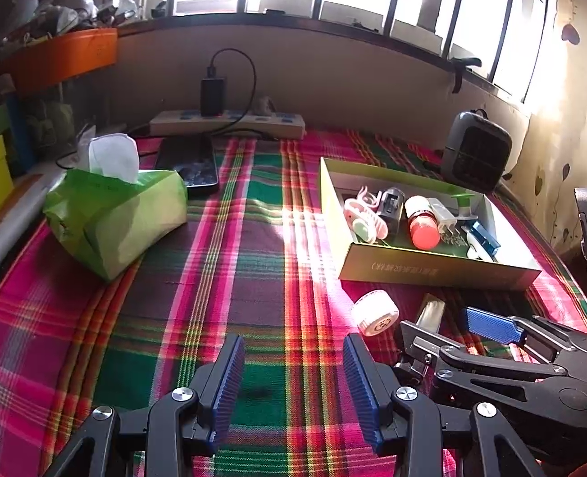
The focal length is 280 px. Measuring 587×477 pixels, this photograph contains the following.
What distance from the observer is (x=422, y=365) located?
0.459 ft

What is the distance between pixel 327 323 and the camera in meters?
0.173

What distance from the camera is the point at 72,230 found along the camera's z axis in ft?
0.507

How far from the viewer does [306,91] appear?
0.481 m

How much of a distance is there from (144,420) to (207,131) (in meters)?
0.416

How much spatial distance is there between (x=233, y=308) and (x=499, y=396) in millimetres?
157

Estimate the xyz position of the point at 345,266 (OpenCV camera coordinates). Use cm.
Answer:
(3.7, 2.0, 19.2)

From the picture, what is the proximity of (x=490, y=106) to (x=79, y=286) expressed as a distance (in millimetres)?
780

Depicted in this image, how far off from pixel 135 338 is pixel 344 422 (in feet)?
0.436

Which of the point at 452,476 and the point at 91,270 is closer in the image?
the point at 452,476

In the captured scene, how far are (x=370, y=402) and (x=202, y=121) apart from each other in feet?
1.415

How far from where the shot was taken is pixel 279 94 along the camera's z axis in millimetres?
479

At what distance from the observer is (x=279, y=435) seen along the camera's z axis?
0.375ft

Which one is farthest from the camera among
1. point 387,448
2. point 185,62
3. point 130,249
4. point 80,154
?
point 185,62

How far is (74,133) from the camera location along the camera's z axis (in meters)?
0.344

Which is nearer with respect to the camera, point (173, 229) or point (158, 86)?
point (173, 229)

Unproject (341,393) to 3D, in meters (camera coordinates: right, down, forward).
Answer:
(0.027, 0.086, 0.137)

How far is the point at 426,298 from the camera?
0.633ft

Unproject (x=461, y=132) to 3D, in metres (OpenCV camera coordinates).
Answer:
(0.264, -0.176, 0.361)

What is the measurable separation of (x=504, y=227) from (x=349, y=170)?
0.212 m

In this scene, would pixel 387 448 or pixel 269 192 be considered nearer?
pixel 387 448

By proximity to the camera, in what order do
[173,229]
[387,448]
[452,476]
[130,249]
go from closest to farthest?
[387,448] < [452,476] < [130,249] < [173,229]

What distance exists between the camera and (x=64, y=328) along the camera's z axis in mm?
133
